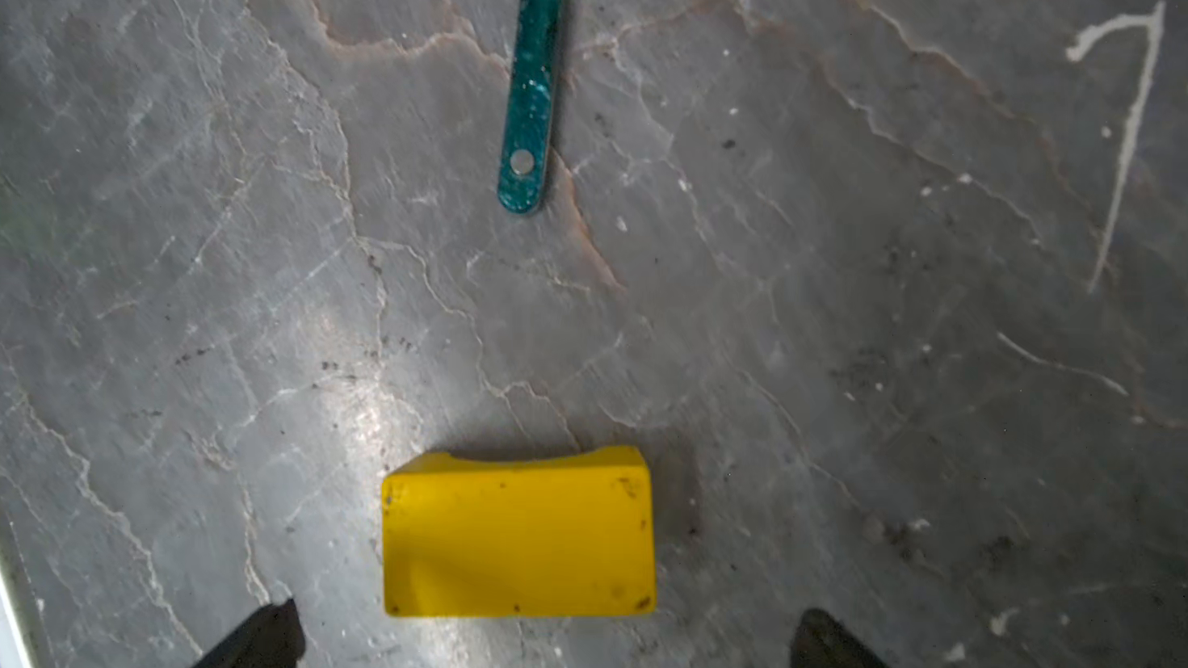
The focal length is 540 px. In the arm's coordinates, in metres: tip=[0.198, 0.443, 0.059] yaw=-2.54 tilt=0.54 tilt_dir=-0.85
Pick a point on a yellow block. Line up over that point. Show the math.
Yellow block: pixel (518, 542)
Where the gripper would land: (547, 580)
Gap right in the image ≈ -0.006 m
Gap up in the image ≈ 0.008 m
Image right, in the arm's axes = (cos(yaw), sin(yaw)) = (cos(-2.54), sin(-2.54)) = (-0.824, -0.566)
Image up, in the arm's axes = (-sin(yaw), cos(yaw)) = (0.566, -0.824)
Move = gap right × image right + gap up × image up = -0.006 × (-0.824, -0.566) + 0.008 × (0.566, -0.824) = (0.009, -0.003) m
Goal = tip + move = (0.198, 0.443) + (0.009, -0.003) = (0.207, 0.440) m
Distance to move = √(0.009² + (-0.003)²) = 0.009 m
Already lined up (within 0.02 m)? 0.009 < 0.02, so yes
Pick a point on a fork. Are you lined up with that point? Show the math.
Fork: pixel (535, 48)
Where the gripper would land: (547, 580)
Gap right in the image ≈ -0.003 m
Gap up in the image ≈ 0.118 m
Image right, in the arm's axes = (cos(yaw), sin(yaw)) = (cos(-2.54), sin(-2.54)) = (-0.824, -0.566)
Image up, in the arm's axes = (-sin(yaw), cos(yaw)) = (0.566, -0.824)
Move = gap right × image right + gap up × image up = -0.003 × (-0.824, -0.566) + 0.118 × (0.566, -0.824) = (0.069, -0.096) m
Goal = tip + move = (0.198, 0.443) + (0.069, -0.096) = (0.267, 0.347) m
Distance to move = √(0.069² + (-0.096)²) = 0.118 m
Lined up (within 0.02 m)? 0.118 ≥ 0.02, so no
